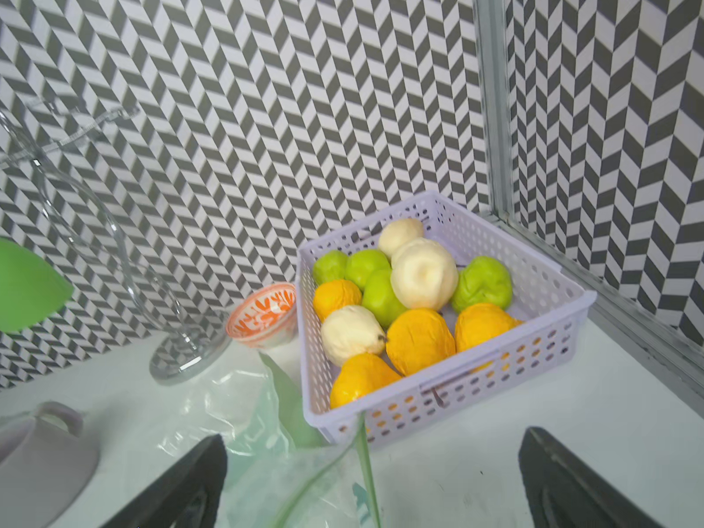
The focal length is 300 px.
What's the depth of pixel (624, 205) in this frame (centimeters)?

I'd say 32cm.

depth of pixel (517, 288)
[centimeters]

Around 32cm.

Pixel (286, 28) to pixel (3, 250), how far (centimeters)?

Close to 45cm.

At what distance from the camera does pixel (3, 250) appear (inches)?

It's about 14in away.

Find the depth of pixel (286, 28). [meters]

0.42m from the camera.

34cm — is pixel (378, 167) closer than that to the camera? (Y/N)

N

